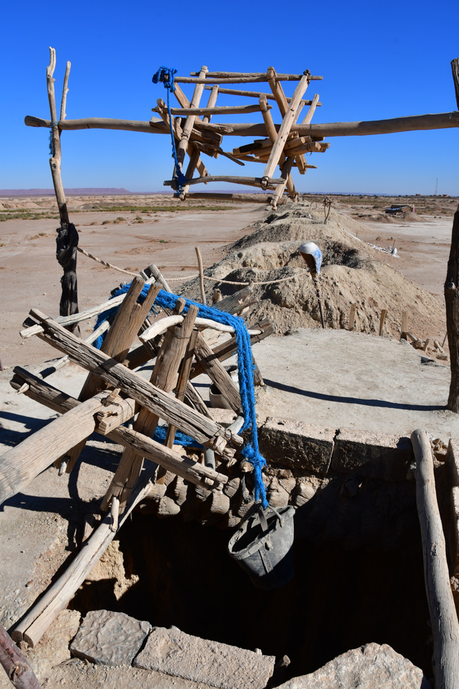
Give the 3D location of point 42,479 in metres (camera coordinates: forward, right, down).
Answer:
(4.48, -1.88, 1.36)

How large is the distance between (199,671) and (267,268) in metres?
10.4

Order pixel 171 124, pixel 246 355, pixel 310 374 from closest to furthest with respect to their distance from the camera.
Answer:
pixel 246 355 < pixel 171 124 < pixel 310 374

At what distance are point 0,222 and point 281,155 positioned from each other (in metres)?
37.3

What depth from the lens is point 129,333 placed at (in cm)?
335

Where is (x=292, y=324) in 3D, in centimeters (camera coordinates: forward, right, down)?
(997, 141, -44)

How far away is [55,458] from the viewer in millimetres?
2514

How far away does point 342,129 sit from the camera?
459cm

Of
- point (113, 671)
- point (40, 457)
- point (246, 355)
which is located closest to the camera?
point (40, 457)

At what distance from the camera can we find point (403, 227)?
1325 inches

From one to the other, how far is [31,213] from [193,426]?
46.7 metres

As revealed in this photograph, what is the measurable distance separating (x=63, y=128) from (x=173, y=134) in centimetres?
207

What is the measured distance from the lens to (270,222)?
19.7m

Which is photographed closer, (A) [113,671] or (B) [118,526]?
(A) [113,671]

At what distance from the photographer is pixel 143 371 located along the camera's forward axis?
6.42 metres

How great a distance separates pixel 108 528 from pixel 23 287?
42.5 ft

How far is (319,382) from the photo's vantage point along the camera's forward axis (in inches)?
245

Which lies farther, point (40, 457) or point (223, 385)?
point (223, 385)

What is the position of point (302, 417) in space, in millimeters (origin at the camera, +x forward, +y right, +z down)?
(5238, 857, 861)

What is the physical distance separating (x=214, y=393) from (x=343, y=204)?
2483 inches

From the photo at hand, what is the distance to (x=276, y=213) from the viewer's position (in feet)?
68.9

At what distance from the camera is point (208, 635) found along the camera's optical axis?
15.8 ft
